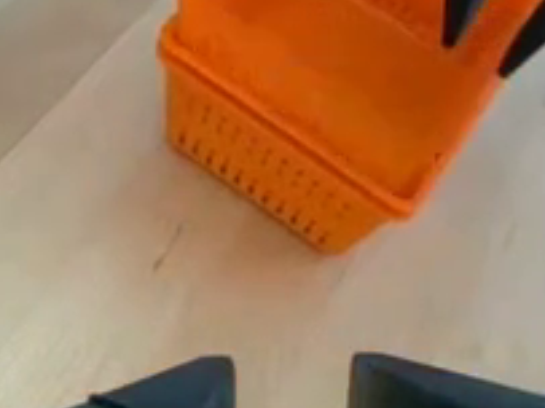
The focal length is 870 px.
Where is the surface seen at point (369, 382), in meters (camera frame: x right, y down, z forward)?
(0.011, 0.021, 0.101)

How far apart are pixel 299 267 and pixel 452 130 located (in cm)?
8.2

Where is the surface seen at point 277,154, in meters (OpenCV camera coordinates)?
(0.001, -0.018, 0.329)

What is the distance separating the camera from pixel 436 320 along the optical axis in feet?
1.217

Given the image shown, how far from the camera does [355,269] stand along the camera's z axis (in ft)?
1.220

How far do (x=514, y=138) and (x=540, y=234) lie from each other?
5.8 cm

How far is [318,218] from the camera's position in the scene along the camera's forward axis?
0.349m

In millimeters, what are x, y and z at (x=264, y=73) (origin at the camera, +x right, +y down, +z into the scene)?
(-4, -47, 317)

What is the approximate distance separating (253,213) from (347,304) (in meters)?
0.055

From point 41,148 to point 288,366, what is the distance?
133mm

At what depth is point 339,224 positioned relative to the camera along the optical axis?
1.128 ft

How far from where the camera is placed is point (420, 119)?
0.412m

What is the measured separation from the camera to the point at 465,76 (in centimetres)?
41.8

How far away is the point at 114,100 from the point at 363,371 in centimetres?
29.3

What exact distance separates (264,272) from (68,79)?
0.395ft

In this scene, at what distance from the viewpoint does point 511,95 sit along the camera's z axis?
472 mm

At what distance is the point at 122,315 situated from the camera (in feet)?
1.059

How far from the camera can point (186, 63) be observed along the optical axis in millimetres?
319
